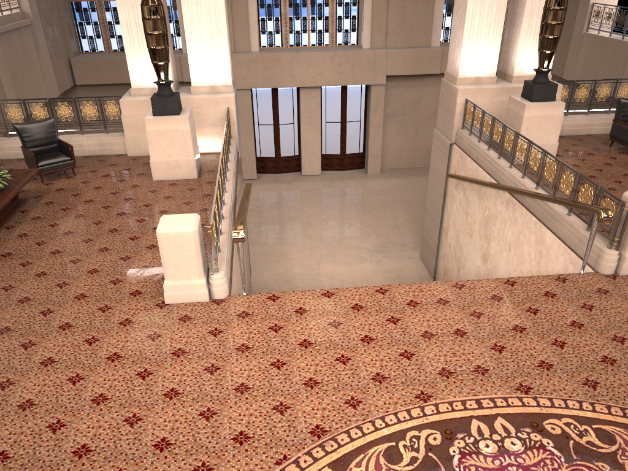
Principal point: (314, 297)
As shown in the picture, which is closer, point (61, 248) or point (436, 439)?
point (436, 439)

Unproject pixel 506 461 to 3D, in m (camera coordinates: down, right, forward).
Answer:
(1.14, 1.34, 3.76)

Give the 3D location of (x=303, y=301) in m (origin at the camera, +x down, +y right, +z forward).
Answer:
(0.04, -0.11, 5.52)

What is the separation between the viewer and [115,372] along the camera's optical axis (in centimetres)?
461

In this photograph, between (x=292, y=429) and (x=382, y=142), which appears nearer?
(x=292, y=429)

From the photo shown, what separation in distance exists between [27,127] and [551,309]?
800cm

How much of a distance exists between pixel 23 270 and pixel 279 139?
11.9 metres

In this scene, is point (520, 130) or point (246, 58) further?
point (246, 58)

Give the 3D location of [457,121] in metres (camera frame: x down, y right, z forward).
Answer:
(-3.22, 2.64, 9.90)

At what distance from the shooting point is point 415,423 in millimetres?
4075

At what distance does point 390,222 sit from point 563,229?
25.7 ft

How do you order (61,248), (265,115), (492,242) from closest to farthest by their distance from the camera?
(61,248) → (492,242) → (265,115)

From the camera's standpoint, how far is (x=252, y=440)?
3.95 m

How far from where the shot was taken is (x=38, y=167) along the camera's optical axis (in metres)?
8.39

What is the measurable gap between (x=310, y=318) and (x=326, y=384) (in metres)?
0.97

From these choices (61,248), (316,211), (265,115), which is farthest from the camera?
(265,115)

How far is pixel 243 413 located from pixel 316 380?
676 mm

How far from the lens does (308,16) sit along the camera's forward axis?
15.6m

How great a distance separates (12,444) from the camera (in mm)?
3940

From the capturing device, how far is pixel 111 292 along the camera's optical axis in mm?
5709

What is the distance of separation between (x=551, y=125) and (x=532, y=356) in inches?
219

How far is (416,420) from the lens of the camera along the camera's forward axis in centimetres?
410

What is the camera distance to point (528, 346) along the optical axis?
4.85 meters
